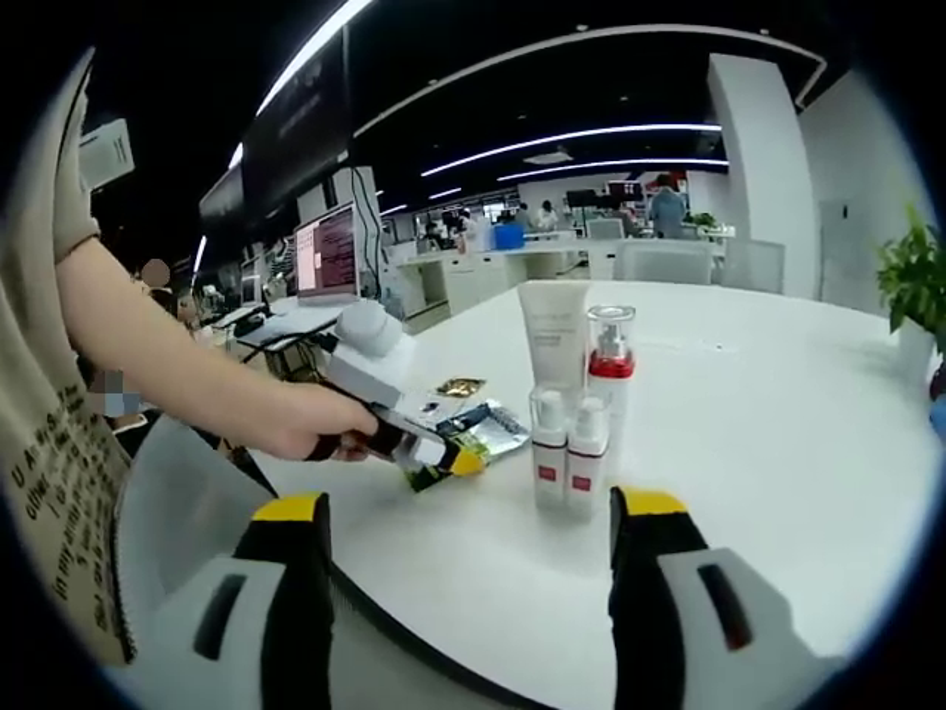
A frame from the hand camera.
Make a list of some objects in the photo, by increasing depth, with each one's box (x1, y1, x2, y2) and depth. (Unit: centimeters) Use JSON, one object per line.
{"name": "small white bottle", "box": [565, 395, 609, 519], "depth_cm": 19.8}
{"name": "small white bottle", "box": [531, 388, 568, 509], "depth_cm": 21.4}
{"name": "red and white pump bottle", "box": [587, 305, 636, 472], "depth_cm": 22.3}
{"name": "white cosmetic tube", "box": [517, 281, 590, 390], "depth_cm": 24.2}
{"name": "green silver foil packet", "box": [405, 399, 529, 493], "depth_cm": 37.3}
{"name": "computer monitor", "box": [241, 33, 353, 219], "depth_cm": 47.9}
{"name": "gold foil packet", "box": [436, 377, 485, 398], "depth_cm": 50.6}
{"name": "computer monitor", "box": [296, 203, 359, 305], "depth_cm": 70.2}
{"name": "gray mesh chair", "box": [615, 240, 712, 285], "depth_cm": 102.5}
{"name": "computer monitor", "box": [241, 259, 263, 306], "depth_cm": 125.1}
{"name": "blue box", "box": [494, 223, 525, 250], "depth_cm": 282.3}
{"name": "gray mesh chair", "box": [587, 217, 625, 240], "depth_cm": 293.2}
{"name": "green potted plant", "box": [684, 213, 718, 229], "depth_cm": 352.0}
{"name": "computer monitor", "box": [608, 180, 644, 203], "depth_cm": 368.9}
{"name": "computer monitor", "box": [566, 189, 599, 209], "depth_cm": 413.8}

